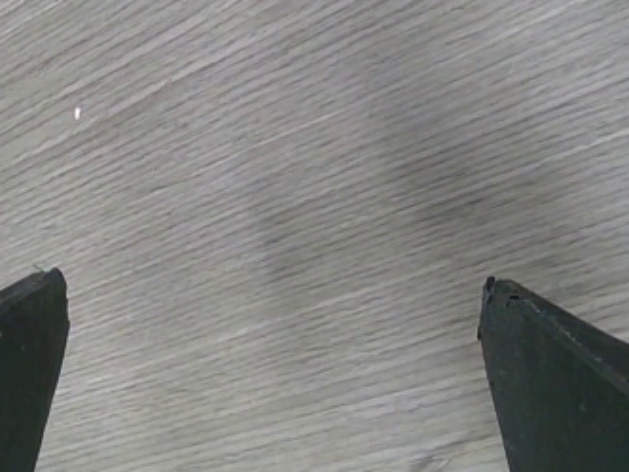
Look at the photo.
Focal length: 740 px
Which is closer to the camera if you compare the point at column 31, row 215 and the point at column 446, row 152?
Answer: point at column 446, row 152
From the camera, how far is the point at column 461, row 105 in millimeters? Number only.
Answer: 208
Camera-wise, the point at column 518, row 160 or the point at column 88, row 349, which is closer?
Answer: point at column 518, row 160
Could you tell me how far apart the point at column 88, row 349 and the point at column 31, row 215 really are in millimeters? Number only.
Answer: 53
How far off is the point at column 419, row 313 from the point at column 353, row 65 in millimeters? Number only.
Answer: 75
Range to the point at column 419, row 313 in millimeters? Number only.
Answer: 216
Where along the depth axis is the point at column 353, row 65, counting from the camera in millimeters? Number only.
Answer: 218
